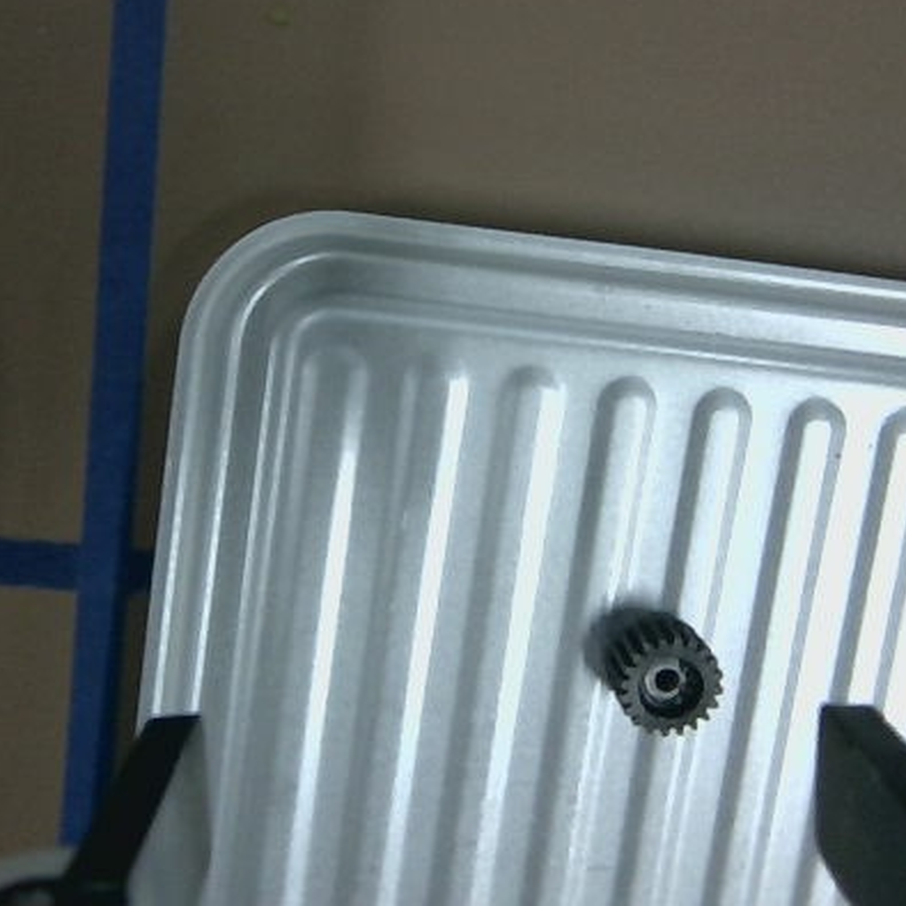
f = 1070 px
**Question:** The tray — depth? Give it in centimeters.
**Answer:** Close to 22cm.

**Question:** Does the gear surpass 1cm in width?
**Answer:** Yes

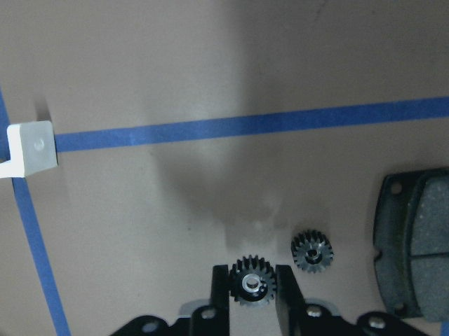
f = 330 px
**Question:** The gear at (312, 252) — depth? Give it in centimeters.
**Answer:** Close to 18cm.

